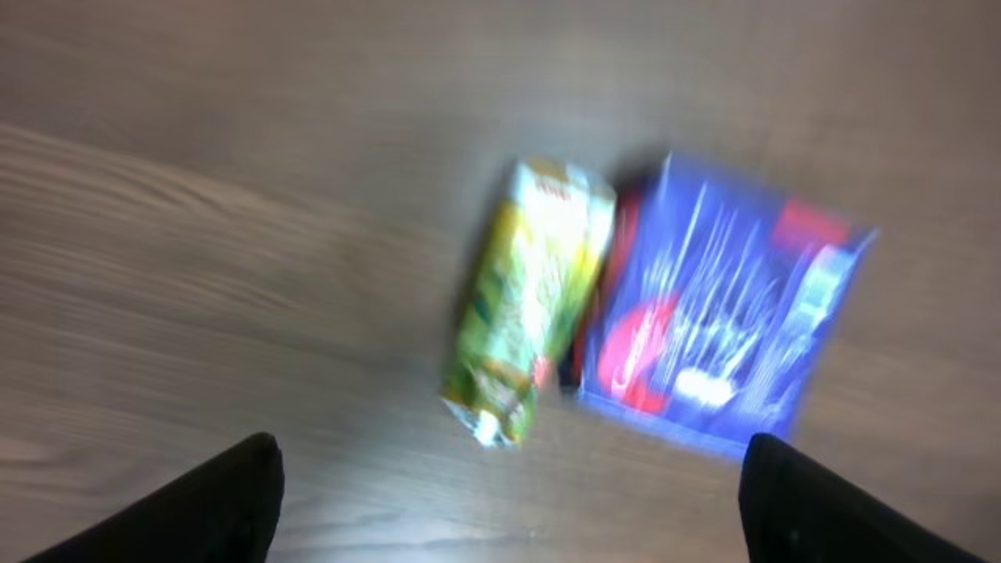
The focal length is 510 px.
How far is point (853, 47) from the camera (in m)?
0.281
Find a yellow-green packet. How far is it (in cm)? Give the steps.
Location: (551, 233)
Edge pixels: (479, 439), (573, 166)
Apparent size = √((573 - 479)² + (439 - 166)²) = 289 px
Physical size ≈ 14.6 cm
Distance = focal length × physical size / apparent size = 510 × 14.6 / 289 = 25.8 cm
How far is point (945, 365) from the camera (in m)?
0.310
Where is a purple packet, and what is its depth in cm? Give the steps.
Location: (707, 335)
Edge pixels: (662, 435), (763, 187)
Apparent size = √((763 - 662)² + (435 - 187)²) = 268 px
Physical size ≈ 12.5 cm
Distance = focal length × physical size / apparent size = 510 × 12.5 / 268 = 23.8 cm
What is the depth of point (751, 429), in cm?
24.3
